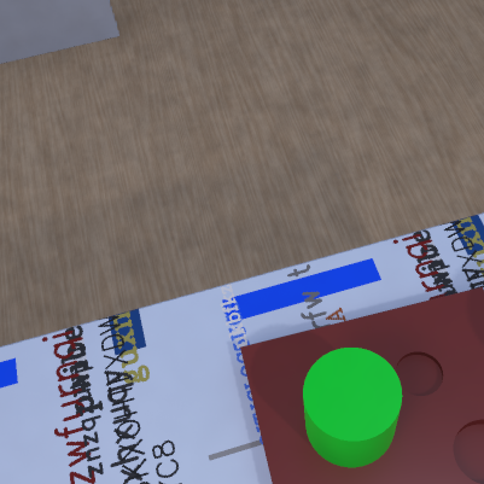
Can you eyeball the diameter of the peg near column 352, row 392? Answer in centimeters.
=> 5.3
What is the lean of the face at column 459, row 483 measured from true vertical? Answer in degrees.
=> 90
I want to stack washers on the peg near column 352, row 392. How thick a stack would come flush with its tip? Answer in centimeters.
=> 4.9
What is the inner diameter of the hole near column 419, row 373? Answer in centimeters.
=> 2.9
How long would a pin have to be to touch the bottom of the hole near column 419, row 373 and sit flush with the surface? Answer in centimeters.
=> 0.5
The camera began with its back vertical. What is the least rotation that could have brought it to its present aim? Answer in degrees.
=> 56
